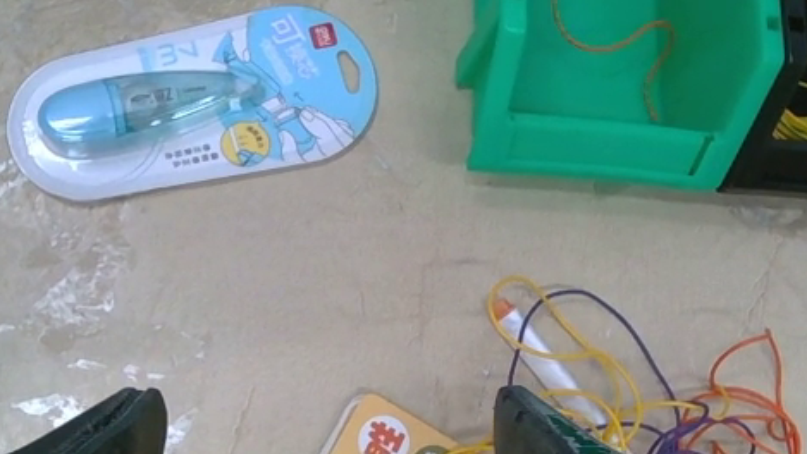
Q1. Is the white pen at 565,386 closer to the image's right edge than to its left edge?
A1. yes

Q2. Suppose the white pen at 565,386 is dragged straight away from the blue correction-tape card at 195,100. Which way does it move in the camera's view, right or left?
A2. right

